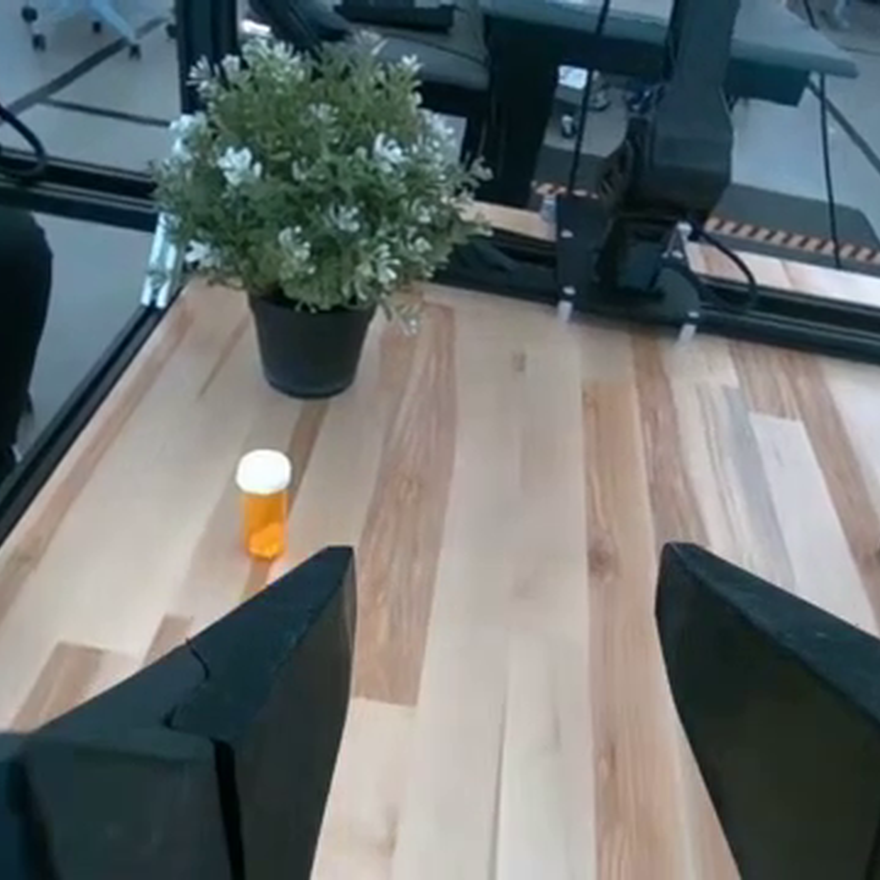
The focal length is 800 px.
### what vertical direction in the picture gets the gripper away from the potted plant, down or up? Return JSON.
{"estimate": "down"}

### Does the gripper move toward the potted plant when it travels right? Return JSON.
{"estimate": false}

### Is the orange medicine bottle more than 50 cm distant from the gripper fingertips along a straight line? Return JSON.
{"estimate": false}

### i'm wondering: would 14 cm forward leave the fingertips short of the potted plant? Return JSON.
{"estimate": true}

